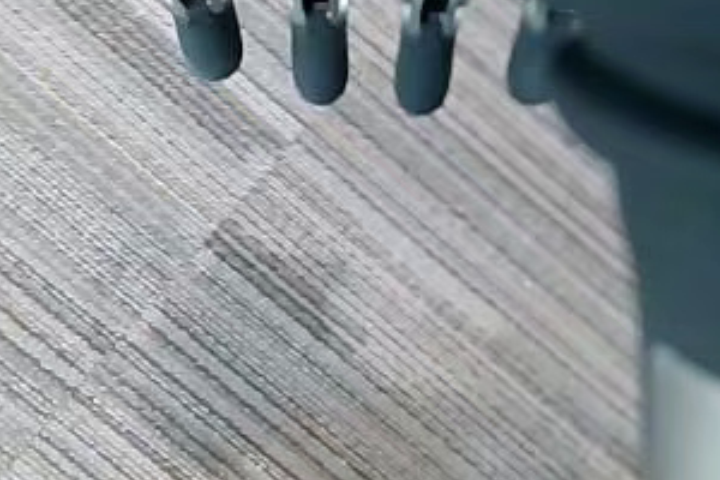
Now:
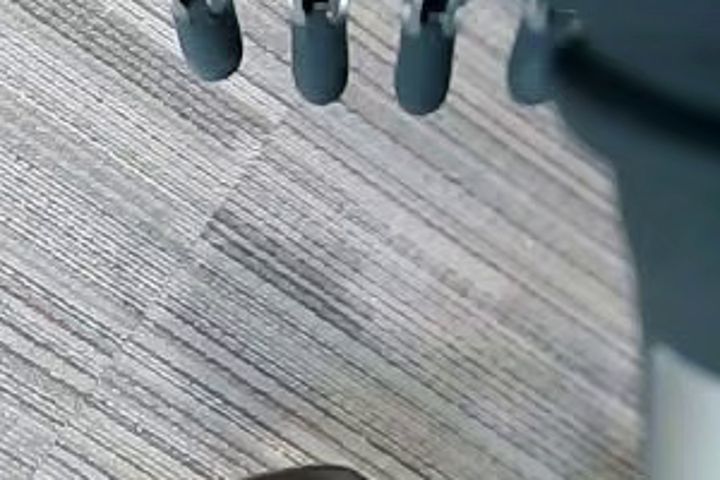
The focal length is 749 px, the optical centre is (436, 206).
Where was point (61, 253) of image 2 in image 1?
[65, 246]
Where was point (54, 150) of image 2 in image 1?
[70, 144]
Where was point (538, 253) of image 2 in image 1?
[536, 293]
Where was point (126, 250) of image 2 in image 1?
[129, 250]
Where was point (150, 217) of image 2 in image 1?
[156, 219]
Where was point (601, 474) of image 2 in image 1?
out of view
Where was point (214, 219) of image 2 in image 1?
[220, 228]
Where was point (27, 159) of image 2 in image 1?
[43, 150]
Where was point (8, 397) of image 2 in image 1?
out of view
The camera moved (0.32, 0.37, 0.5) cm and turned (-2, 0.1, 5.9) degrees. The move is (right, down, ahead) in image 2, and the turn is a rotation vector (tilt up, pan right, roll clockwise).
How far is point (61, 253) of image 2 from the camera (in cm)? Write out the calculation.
Match in image 1: (65, 246)
Lens distortion: small
With the camera's turn undone = (65, 246) rotated by (2, -0.1, -5.9) degrees = (69, 258)
Parallax in x = 69 − 61 = 8 px, too small to triangulate
Depth by eye ≈ 51.4 cm
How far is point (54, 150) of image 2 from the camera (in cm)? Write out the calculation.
Match in image 1: (70, 144)
Lens distortion: small
With the camera's turn undone = (70, 144) rotated by (2, -0.1, -5.9) degrees = (62, 156)
Parallax in x = 62 − 54 = 8 px, too small to triangulate
Depth by eye ≈ 52.2 cm
